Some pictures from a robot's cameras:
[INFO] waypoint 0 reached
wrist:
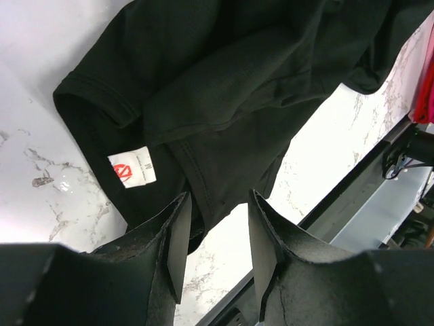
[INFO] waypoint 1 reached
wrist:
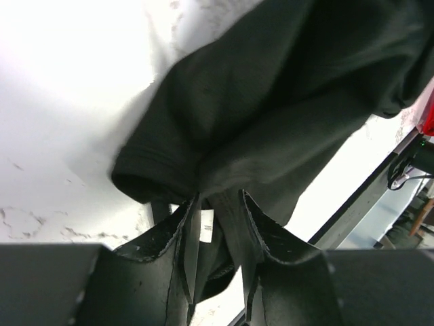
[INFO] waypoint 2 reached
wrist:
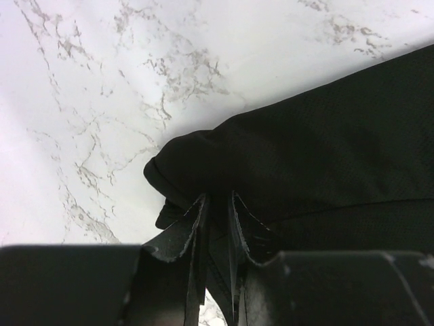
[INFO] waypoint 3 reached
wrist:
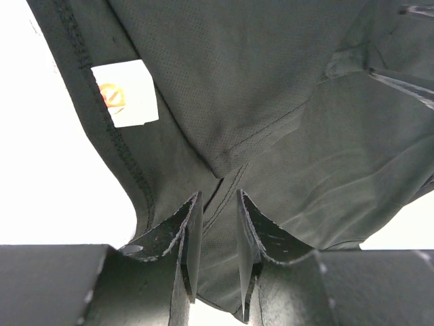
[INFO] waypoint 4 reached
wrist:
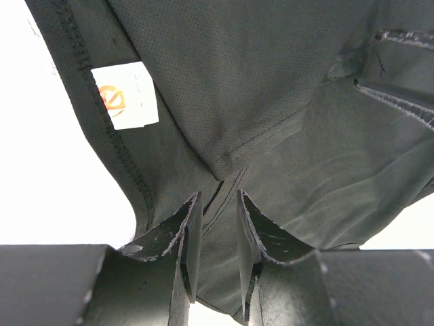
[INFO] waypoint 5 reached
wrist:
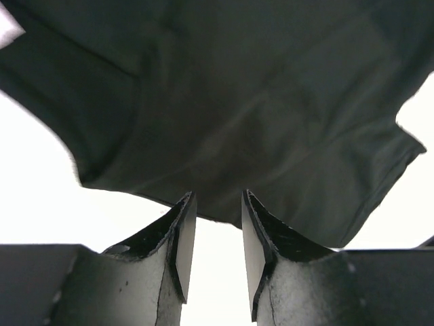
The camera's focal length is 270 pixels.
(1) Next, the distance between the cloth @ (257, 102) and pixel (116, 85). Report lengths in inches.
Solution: Around 3.8 inches.
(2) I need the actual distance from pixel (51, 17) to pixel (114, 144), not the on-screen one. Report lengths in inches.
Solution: Around 3.1 inches.
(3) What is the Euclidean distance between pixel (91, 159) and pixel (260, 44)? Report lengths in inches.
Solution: Around 5.5 inches.
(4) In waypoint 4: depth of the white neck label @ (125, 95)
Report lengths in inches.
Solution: Around 5.0 inches.
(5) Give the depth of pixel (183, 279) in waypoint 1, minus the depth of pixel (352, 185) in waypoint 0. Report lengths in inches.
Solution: -16.1 inches.
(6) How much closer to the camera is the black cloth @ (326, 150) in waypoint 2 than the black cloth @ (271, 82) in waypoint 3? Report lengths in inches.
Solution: 1.5 inches.
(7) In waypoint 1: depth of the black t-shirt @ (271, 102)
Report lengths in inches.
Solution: Around 5.4 inches.
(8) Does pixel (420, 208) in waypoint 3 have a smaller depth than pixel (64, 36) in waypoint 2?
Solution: No.
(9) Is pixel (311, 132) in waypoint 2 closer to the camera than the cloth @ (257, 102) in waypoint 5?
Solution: Yes.
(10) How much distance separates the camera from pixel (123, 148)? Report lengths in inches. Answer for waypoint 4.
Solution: Around 5.5 inches.
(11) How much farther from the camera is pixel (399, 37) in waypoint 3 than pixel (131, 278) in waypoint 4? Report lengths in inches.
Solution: 6.0 inches.
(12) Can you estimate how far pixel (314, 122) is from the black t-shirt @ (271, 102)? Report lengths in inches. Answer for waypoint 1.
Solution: Around 0.9 inches.
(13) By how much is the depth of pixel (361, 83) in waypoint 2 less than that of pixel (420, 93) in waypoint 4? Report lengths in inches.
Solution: 1.9 inches.
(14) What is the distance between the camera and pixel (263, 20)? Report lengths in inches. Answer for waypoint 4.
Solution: Around 5.6 inches.
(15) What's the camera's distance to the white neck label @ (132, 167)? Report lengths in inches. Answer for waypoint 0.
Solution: Around 7.2 inches.
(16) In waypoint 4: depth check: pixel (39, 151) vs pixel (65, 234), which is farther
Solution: Pixel (65, 234).
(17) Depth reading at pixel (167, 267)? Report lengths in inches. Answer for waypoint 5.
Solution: Around 2.9 inches.
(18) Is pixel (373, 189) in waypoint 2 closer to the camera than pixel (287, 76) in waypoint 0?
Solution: Yes.
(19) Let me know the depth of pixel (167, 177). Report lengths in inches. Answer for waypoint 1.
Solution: Around 5.3 inches.
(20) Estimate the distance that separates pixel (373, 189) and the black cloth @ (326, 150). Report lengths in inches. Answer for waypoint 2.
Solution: Around 1.2 inches.
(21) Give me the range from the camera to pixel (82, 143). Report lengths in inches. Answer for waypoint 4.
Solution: Around 5.1 inches.
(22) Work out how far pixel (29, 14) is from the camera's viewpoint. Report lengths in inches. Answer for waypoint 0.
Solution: Around 4.8 inches.
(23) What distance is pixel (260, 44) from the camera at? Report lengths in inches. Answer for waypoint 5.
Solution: Around 6.9 inches.
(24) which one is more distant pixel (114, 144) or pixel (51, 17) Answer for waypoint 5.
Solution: Pixel (114, 144).
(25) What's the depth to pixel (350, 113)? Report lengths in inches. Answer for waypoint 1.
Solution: Around 5.0 inches.
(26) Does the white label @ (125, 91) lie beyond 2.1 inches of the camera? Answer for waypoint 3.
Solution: Yes.
